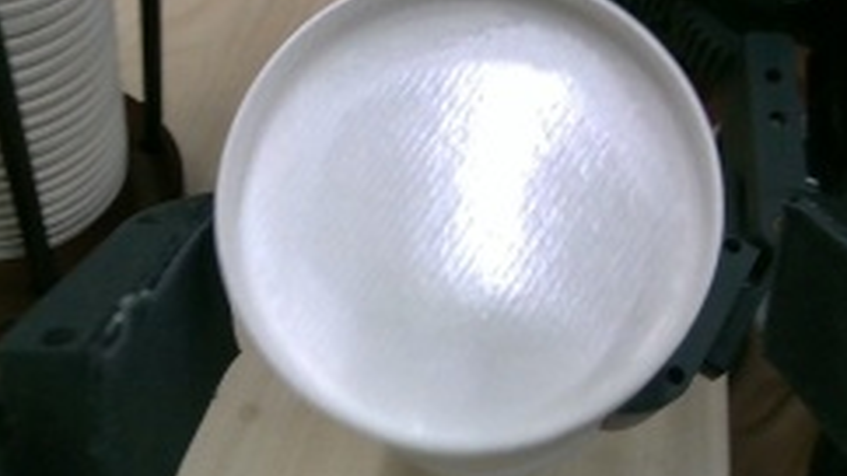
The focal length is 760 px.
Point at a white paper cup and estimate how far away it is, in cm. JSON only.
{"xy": [470, 180], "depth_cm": 8.8}
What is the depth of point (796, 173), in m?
0.15
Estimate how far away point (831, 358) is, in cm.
8.2
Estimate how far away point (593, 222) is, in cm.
8.4
